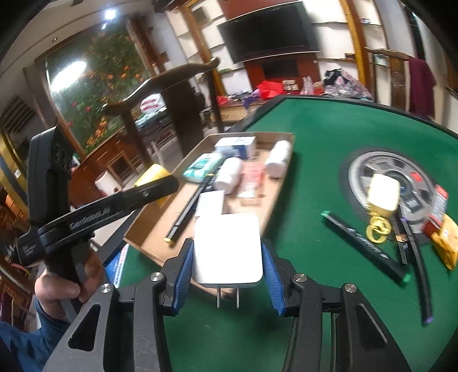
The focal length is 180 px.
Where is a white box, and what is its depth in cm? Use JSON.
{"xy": [210, 202], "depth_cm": 24.1}
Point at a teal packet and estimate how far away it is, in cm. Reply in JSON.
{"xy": [202, 167], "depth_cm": 33.0}
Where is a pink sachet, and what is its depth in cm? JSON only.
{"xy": [252, 179], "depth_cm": 28.3}
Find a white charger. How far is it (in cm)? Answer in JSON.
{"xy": [228, 248], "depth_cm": 11.0}
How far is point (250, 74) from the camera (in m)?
2.056
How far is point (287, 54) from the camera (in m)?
1.479
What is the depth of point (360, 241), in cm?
15.5
